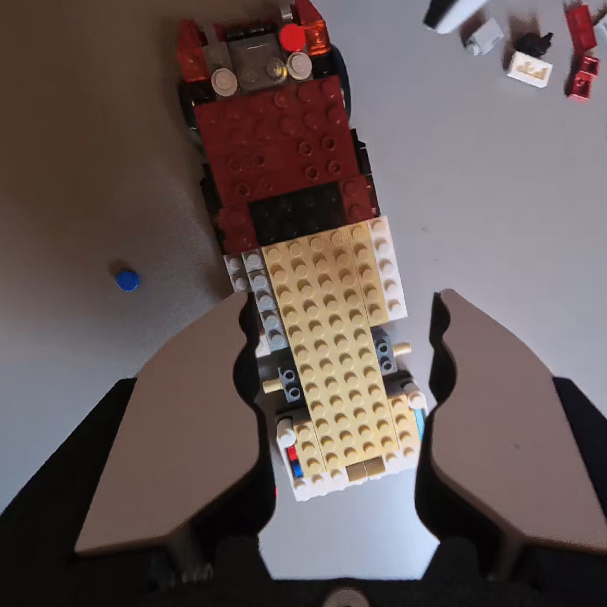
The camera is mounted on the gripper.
Prompt: distance from camera to the surface at (297, 100)? Round it. Don't use digits.
Response: Fourteen centimetres

Prompt: distance from camera to the surface at (338, 239)? Round it. Don't use digits.
Response: Fifteen centimetres

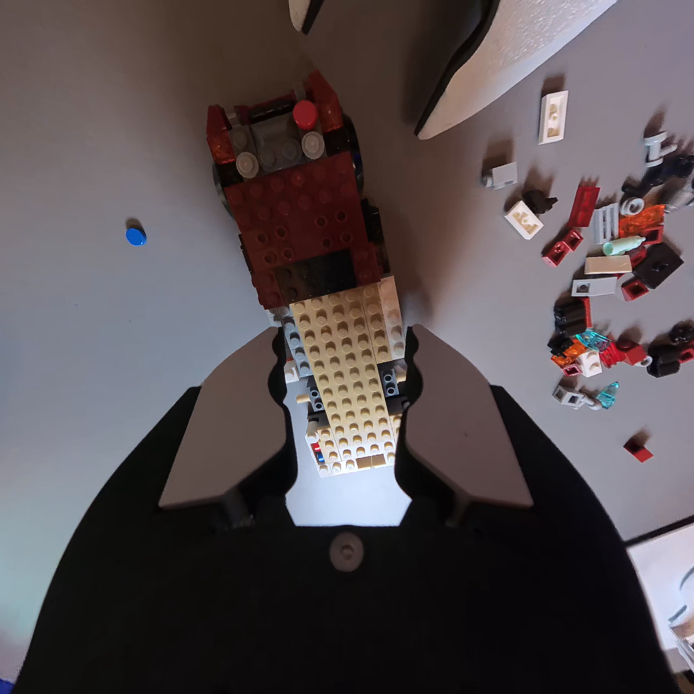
Prompt: distance from camera to the surface at (495, 492)? Round it. Don't use digits.
Response: Six centimetres

Prompt: distance from camera to the surface at (288, 57)? Round it. Don't use digits.
Response: Eleven centimetres

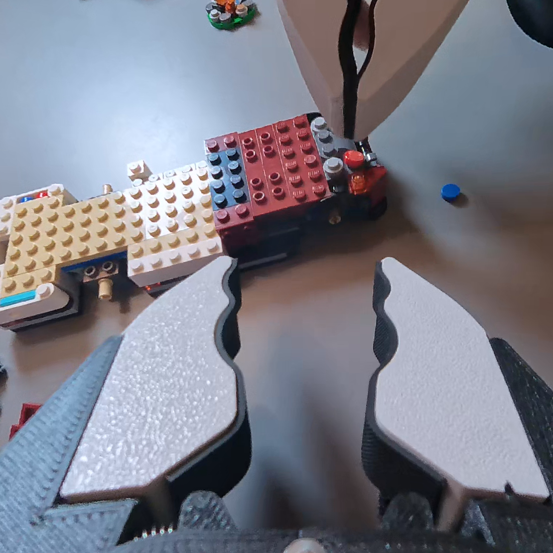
Prompt: distance from camera to the surface at (354, 73)? Round it. Don't use digits.
Response: Fourteen centimetres

Prompt: distance from camera to the surface at (420, 464)? Round it. Don't use digits.
Response: Six centimetres

